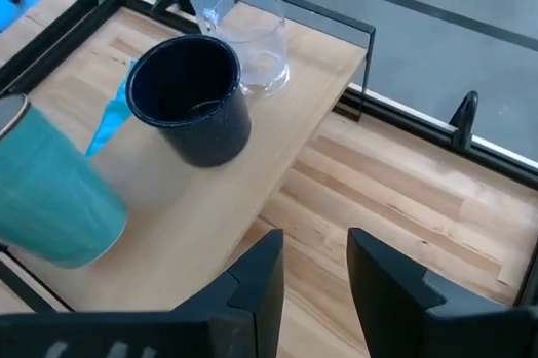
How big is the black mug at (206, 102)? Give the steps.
Physical size ≈ 12.3 cm
Edge pixels: (148, 50), (247, 140)
Size in pixels = √((247 − 148)² + (140 − 50)²) = 134 px
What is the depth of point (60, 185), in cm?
24.0
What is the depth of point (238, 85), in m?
0.29
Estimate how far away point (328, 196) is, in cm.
48.4
